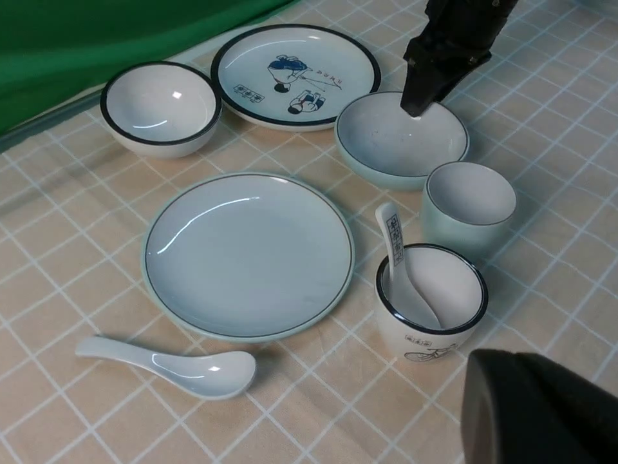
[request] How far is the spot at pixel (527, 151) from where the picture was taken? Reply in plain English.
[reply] Seen from the camera, the spot at pixel (527, 151) lies at a depth of 621 mm.
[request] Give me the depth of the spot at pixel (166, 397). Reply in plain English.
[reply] Seen from the camera, the spot at pixel (166, 397) lies at a depth of 422 mm.
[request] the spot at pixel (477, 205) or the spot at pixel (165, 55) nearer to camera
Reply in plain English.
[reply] Comparing how far the spot at pixel (477, 205) and the spot at pixel (165, 55) are from the camera, the nearer is the spot at pixel (477, 205).
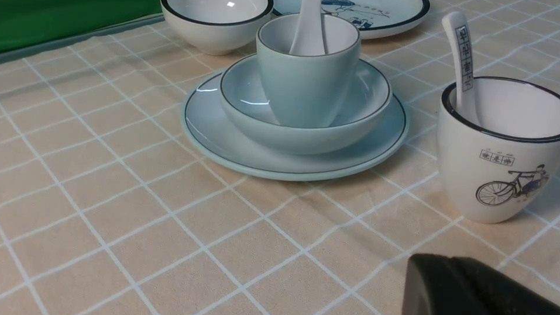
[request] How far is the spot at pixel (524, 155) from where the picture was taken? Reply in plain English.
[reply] Seen from the camera, the spot at pixel (524, 155) lies at a depth of 296 mm.
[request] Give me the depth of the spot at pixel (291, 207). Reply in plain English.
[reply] Seen from the camera, the spot at pixel (291, 207) lies at a depth of 358 mm.
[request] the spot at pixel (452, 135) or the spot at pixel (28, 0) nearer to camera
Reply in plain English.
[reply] Comparing how far the spot at pixel (452, 135) and the spot at pixel (28, 0) are from the camera, the nearer is the spot at pixel (452, 135).
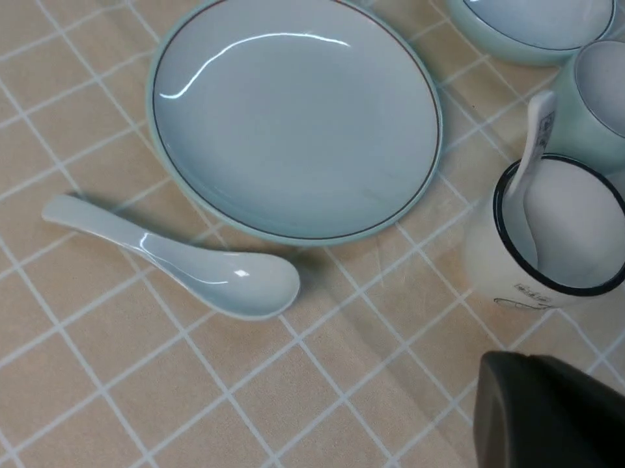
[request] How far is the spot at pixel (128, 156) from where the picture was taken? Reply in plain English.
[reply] Seen from the camera, the spot at pixel (128, 156) lies at a depth of 340 mm.
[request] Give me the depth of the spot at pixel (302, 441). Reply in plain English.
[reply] Seen from the camera, the spot at pixel (302, 441) lies at a depth of 299 mm.
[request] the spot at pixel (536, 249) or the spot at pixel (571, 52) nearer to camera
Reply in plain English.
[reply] Comparing how far the spot at pixel (536, 249) and the spot at pixel (571, 52) are from the camera, the nearer is the spot at pixel (536, 249).
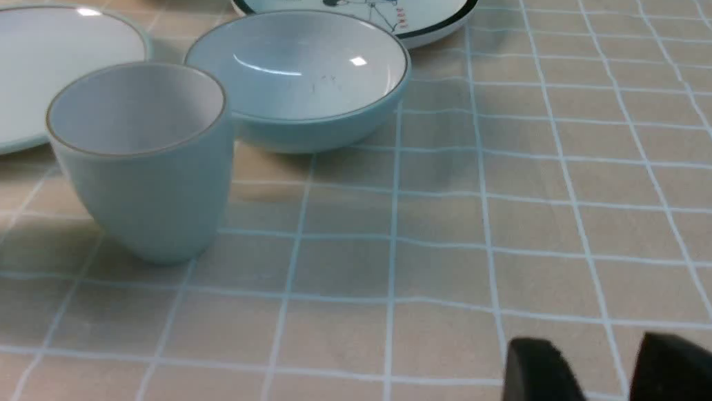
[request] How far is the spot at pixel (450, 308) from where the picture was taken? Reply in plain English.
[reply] Seen from the camera, the spot at pixel (450, 308) lies at a depth of 280 mm.
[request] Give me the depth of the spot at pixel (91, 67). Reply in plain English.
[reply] Seen from the camera, the spot at pixel (91, 67) lies at a depth of 422 mm.
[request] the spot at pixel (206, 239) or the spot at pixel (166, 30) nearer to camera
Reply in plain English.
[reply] Comparing how far the spot at pixel (206, 239) and the spot at pixel (166, 30) are from the camera, the nearer is the spot at pixel (206, 239).
